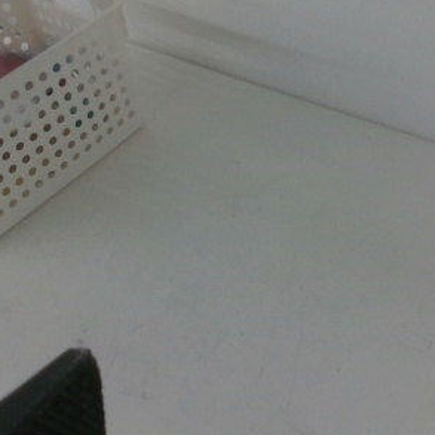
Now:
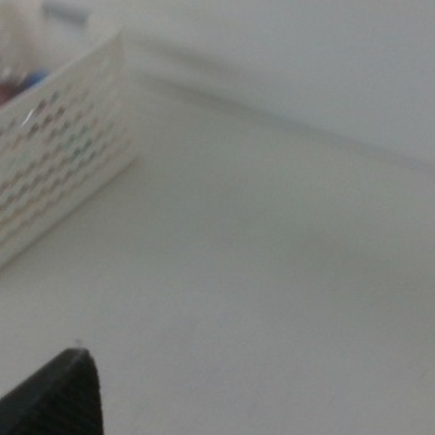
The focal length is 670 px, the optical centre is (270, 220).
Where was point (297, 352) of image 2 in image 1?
[298, 325]
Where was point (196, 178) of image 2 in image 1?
[198, 151]
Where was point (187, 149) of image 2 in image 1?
[189, 121]
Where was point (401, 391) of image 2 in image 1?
[401, 364]
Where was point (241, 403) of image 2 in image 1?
[242, 374]
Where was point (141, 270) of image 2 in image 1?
[144, 242]
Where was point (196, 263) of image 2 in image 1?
[198, 236]
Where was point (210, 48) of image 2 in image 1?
[213, 18]
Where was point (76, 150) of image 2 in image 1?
[78, 121]
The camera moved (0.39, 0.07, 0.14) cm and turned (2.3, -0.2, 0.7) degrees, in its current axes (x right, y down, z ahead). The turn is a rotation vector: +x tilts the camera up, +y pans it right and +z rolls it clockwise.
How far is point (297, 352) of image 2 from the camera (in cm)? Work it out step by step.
In image 1: (298, 325)
Lens distortion: small
With the camera's turn undone = (298, 325) rotated by (-2.3, 0.2, -0.7) degrees = (302, 352)
Disparity in x = 302 - 297 = 5 px, too small to triangulate
Depth by eye ≈ 53.8 cm
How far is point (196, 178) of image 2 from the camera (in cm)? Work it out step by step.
In image 1: (198, 151)
Lens distortion: small
With the camera's turn undone = (198, 151) rotated by (-2.3, 0.2, -0.7) degrees = (200, 179)
Disparity in x = 200 - 196 = 4 px, too small to triangulate
Depth by eye ≈ 70.9 cm
